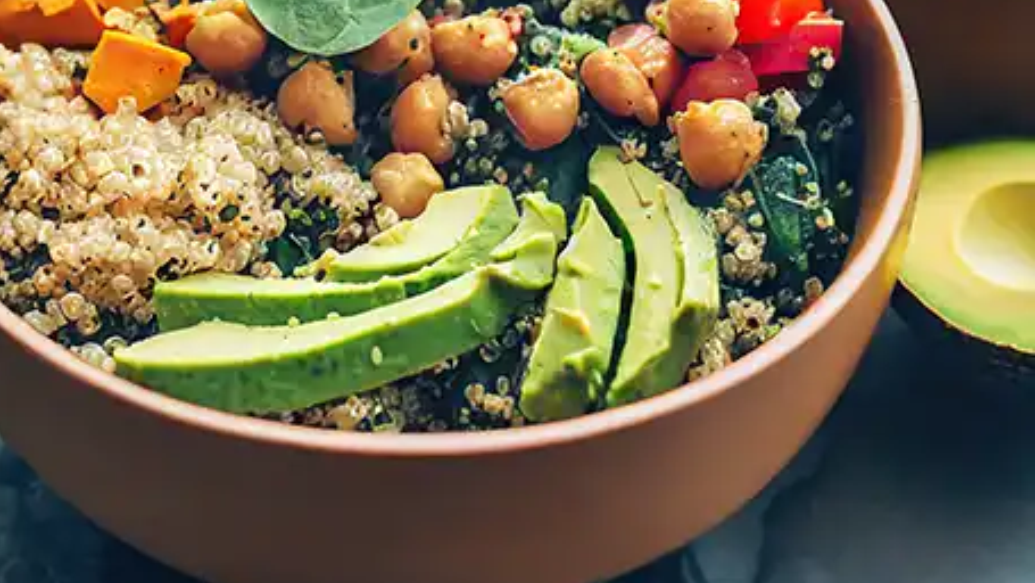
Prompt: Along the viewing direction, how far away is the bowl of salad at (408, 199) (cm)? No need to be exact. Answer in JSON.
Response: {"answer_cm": 45}

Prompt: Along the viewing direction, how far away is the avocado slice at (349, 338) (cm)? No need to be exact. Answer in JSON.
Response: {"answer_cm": 41}

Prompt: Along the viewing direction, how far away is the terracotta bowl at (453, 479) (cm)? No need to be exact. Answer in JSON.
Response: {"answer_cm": 40}

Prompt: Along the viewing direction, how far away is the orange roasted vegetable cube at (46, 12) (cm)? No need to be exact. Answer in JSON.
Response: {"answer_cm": 48}

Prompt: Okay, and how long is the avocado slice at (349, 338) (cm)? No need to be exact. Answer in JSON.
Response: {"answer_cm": 7}

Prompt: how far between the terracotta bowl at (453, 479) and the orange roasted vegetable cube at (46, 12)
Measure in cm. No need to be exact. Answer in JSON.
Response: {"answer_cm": 13}

